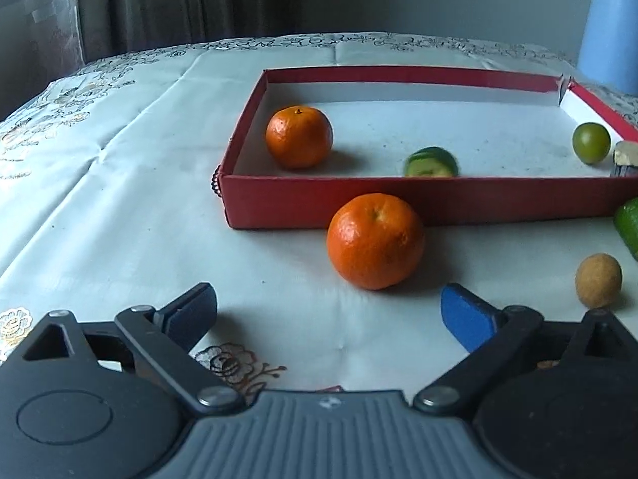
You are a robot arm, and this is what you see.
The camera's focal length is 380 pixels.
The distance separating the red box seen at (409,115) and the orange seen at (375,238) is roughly 19.2 centimetres.
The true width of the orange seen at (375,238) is 4.3 centimetres.
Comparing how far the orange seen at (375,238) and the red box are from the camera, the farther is the red box.
